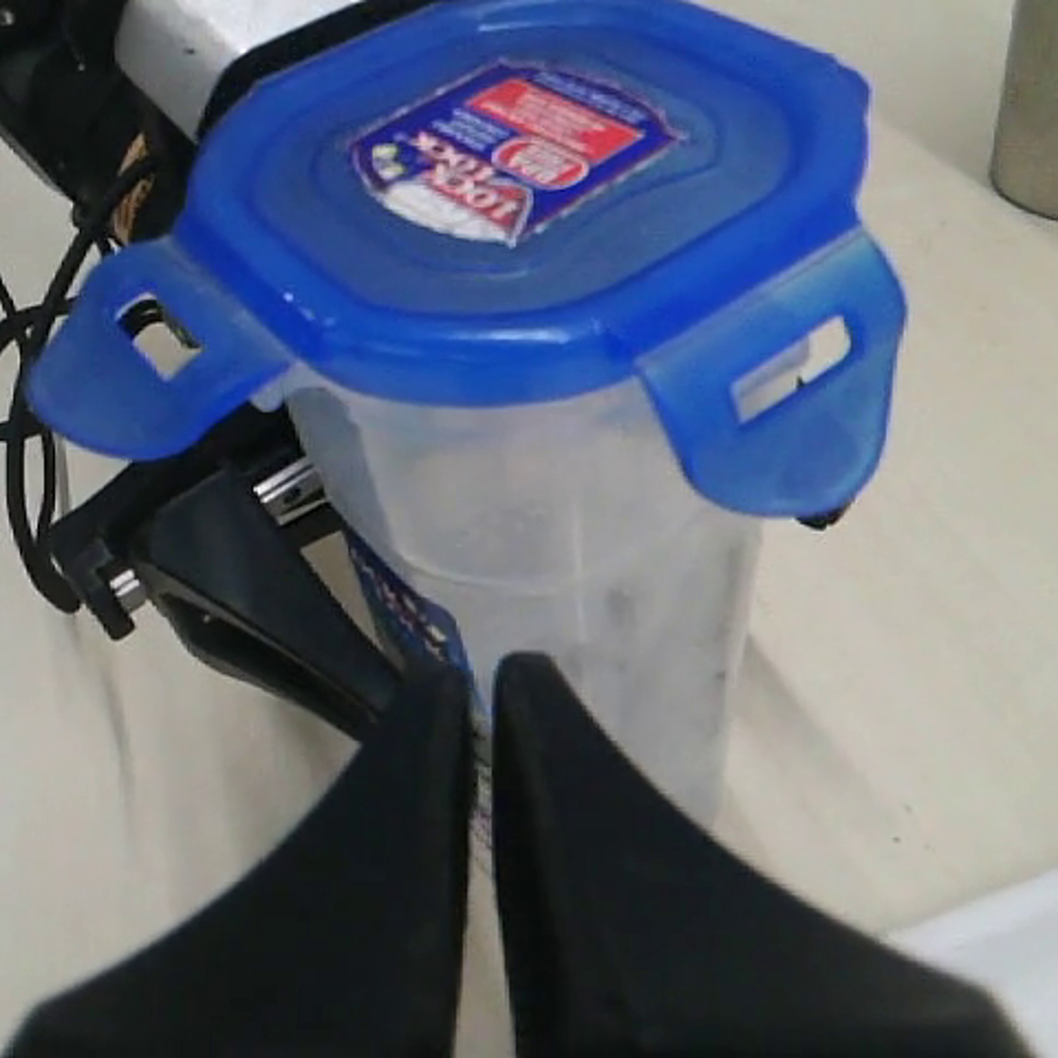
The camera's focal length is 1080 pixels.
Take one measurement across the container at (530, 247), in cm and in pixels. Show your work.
Physical size ~ 9.5 cm
Edges: (194, 173), (861, 484)
Size in pixels = sqrt((861 - 194)**2 + (484 - 173)**2) = 736 px
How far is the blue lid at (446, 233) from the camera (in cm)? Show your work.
Physical size ~ 8.7 cm
Edges: (186, 211), (886, 272)
Size in pixels = sqrt((886 - 186)**2 + (272 - 211)**2) = 703 px
Depth = focal length * physical size / size in pixels = 1080 * 8.7 / 703 = 13.4 cm
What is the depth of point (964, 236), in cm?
40.6
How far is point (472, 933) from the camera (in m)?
0.250
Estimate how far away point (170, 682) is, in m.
0.310
